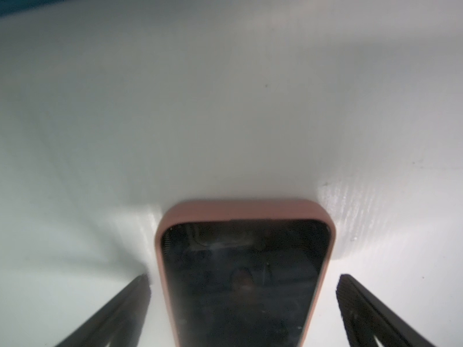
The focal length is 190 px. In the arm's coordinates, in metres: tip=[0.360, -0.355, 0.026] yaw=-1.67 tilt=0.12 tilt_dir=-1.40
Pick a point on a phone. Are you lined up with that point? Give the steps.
Phone: pixel (244, 254)
Where the gripper would land: (242, 282)
Offset right in the picture ≈ 0.000 m
Offset up in the picture ≈ 0.022 m
Picture right, in the arm's axes = (cos(yaw), sin(yaw)) = (cos(-1.67), sin(-1.67)) = (-0.099, -0.995)
Picture up, in the arm's axes = (-sin(yaw), cos(yaw)) = (0.995, -0.099)
Move = offset right × picture right + offset up × picture up = 0.000 × (-0.099, -0.995) + 0.022 × (0.995, -0.099) = (0.022, -0.002) m
Target = tip + move = (0.360, -0.355) + (0.022, -0.002) = (0.382, -0.357) m
Distance to move = √(0.022² + (-0.002)²) = 0.022 m
Lined up (within 0.02 m)? 0.022 ≥ 0.02, so no
